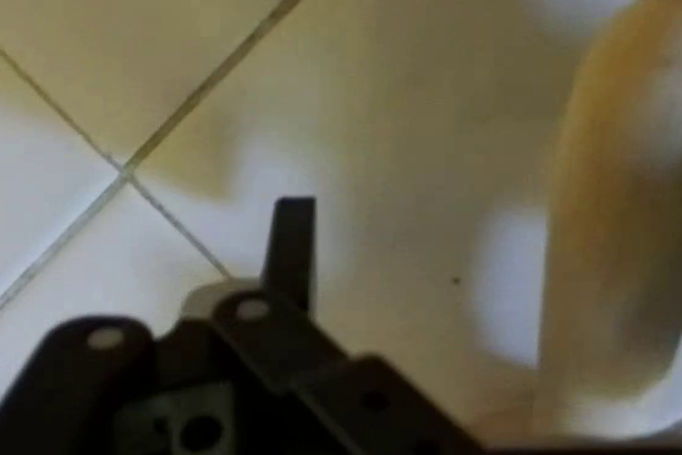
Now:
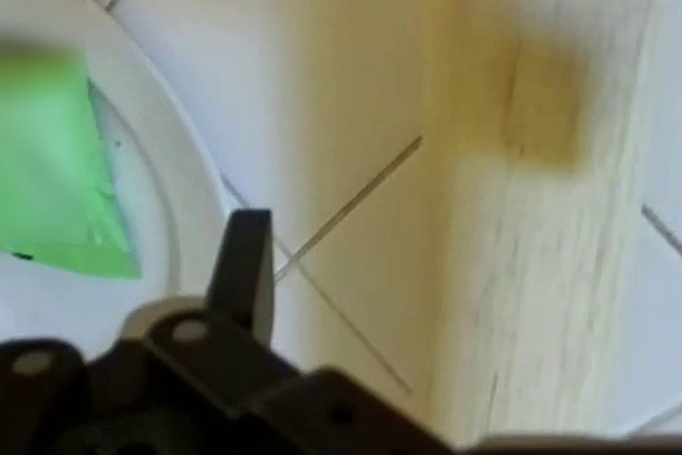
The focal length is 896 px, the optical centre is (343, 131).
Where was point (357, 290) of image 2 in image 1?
out of view
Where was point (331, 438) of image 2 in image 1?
on the gripper
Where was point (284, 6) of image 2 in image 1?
hidden
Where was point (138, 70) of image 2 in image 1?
out of view
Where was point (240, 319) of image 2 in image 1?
on the gripper
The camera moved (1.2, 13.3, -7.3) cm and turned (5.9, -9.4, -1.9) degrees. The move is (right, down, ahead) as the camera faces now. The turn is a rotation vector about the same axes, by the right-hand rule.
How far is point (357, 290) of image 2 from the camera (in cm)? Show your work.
In image 1: out of view, so can't triangulate
Depth ≈ 31.2 cm
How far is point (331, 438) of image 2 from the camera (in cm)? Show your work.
In image 1: it moves with the camera, so can't triangulate
Depth ≈ 8.8 cm
